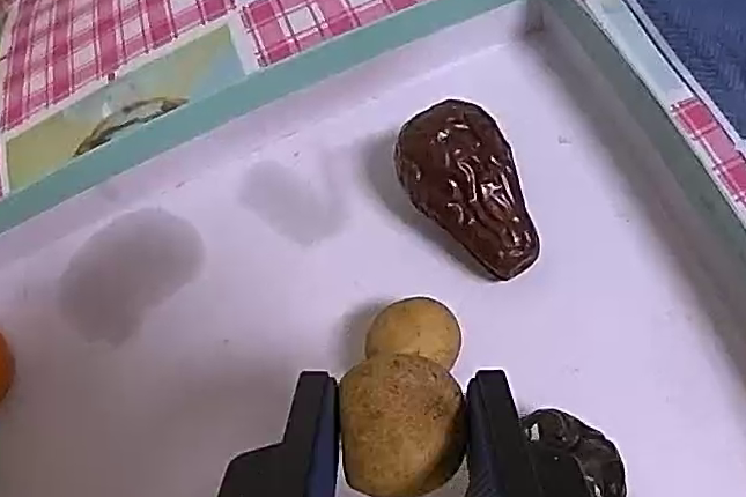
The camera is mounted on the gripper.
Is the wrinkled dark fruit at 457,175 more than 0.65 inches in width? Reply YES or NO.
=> YES
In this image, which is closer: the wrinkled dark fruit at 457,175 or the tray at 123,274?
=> The wrinkled dark fruit
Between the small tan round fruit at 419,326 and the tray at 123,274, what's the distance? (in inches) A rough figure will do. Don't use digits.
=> Five inches
